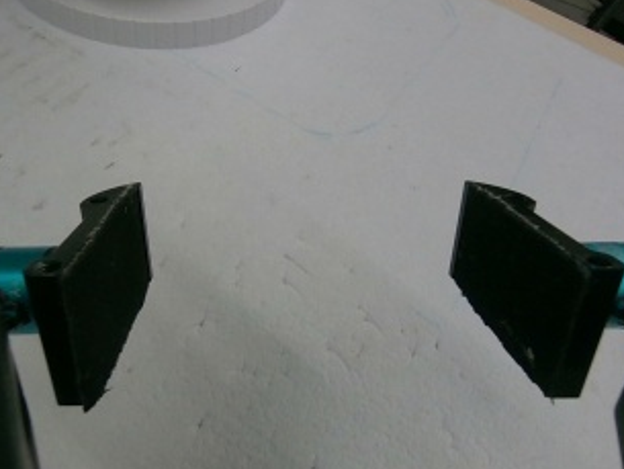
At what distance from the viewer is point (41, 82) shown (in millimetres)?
195

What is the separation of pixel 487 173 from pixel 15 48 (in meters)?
0.239

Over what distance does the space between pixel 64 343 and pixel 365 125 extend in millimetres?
185

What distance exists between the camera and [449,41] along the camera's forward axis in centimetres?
28.3

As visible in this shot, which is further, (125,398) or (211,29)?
(211,29)

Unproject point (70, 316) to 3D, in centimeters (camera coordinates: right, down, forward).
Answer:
(-3.9, 1.3, 6.9)

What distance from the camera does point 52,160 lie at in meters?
0.174

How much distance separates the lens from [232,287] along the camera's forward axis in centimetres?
16.3

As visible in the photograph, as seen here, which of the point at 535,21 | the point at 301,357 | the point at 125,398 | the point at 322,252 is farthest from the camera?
the point at 535,21

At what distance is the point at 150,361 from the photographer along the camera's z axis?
0.142 m

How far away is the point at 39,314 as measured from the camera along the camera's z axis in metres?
0.068

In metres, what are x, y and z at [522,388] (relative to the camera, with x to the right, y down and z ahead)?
(0.075, 0.055, 0.168)

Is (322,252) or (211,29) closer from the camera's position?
(322,252)

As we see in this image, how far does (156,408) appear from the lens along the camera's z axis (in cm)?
13.5

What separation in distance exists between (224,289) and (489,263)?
9.3cm

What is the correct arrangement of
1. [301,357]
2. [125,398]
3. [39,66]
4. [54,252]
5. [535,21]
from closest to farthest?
[54,252] < [125,398] < [301,357] < [39,66] < [535,21]

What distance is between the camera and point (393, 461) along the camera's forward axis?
144 mm

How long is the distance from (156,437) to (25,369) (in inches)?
1.80

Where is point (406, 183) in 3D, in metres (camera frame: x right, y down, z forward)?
(0.043, -0.024, 0.211)

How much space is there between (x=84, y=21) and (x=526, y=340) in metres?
0.235

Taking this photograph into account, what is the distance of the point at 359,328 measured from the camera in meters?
0.166

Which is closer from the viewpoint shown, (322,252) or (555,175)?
(322,252)

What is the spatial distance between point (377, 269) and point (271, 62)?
12.9 centimetres
